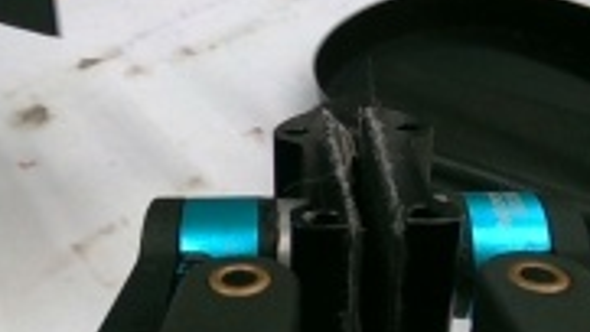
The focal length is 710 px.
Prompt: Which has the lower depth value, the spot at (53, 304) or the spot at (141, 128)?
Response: the spot at (53, 304)

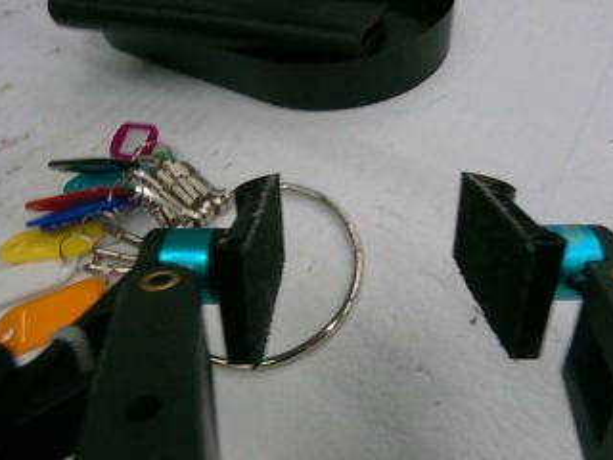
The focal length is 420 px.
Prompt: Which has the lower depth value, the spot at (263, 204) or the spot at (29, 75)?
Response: the spot at (263, 204)

